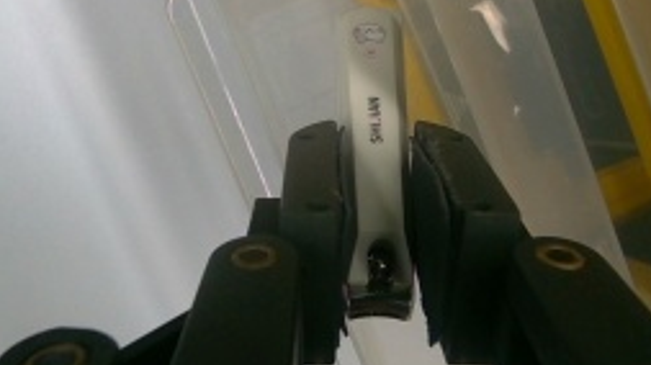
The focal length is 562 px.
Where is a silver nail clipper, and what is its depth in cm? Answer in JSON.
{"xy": [374, 168], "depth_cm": 10.0}
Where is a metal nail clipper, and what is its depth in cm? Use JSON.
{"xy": [374, 124], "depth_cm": 10.2}
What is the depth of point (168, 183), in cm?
32.2
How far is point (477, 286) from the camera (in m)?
0.08
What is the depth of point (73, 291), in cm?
32.1
